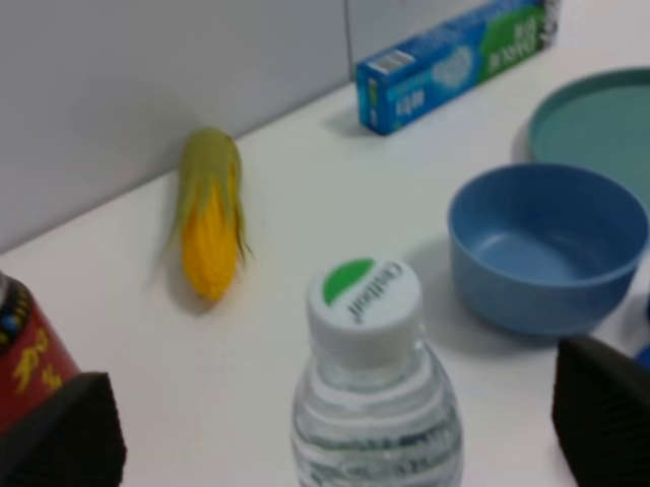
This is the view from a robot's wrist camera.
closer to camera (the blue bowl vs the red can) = red can
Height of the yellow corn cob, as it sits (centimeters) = 4.3
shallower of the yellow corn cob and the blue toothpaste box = yellow corn cob
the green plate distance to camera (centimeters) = 50.7
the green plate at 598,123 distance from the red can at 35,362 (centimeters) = 44.6
